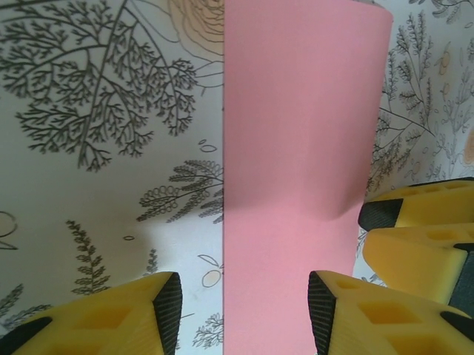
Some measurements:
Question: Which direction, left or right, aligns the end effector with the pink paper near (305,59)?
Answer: right

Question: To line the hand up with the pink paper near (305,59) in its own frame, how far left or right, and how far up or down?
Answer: 2.4 centimetres to the right and 6.4 centimetres up

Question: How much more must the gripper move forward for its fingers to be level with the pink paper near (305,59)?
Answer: around 5.4 centimetres

